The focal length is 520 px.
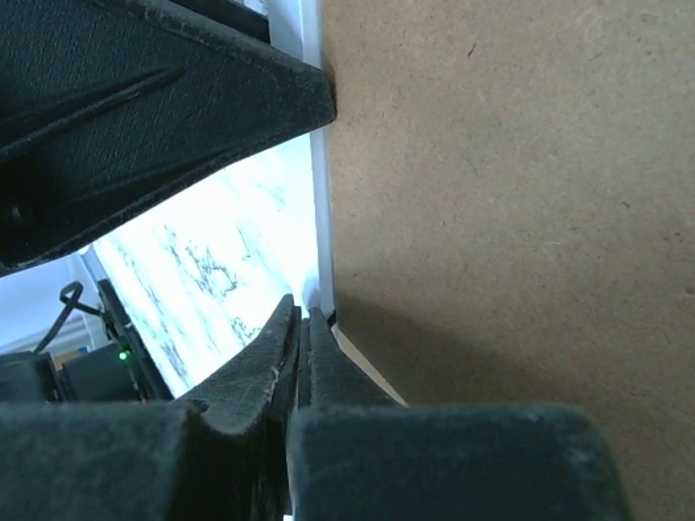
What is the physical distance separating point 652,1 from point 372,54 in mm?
55

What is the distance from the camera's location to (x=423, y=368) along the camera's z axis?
0.13 meters

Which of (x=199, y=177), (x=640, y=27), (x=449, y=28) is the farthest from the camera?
(x=199, y=177)

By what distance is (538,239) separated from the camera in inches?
3.59

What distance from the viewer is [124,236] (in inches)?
15.57

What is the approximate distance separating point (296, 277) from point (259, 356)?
87 mm

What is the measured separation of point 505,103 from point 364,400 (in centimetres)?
5.4

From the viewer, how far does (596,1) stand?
0.234 feet

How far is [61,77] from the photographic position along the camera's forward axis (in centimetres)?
9.6

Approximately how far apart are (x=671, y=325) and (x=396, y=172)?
0.06m

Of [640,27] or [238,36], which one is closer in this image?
[640,27]

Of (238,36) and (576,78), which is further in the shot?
(238,36)

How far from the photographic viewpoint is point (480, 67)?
89 mm

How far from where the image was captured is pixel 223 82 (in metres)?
0.11

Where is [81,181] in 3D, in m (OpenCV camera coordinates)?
(-0.058, -0.017, 0.109)

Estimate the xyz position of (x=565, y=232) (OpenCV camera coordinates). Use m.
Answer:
(0.036, -0.005, 0.087)

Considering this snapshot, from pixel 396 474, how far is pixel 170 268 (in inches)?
12.12

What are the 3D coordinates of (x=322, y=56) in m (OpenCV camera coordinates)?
(-0.006, -0.049, 0.121)

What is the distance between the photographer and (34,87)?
96mm

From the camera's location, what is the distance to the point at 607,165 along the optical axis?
0.08m

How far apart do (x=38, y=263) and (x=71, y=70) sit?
0.141ft

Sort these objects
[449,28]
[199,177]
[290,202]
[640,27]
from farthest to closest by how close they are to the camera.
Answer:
1. [290,202]
2. [199,177]
3. [449,28]
4. [640,27]

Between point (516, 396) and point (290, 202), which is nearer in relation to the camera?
point (516, 396)
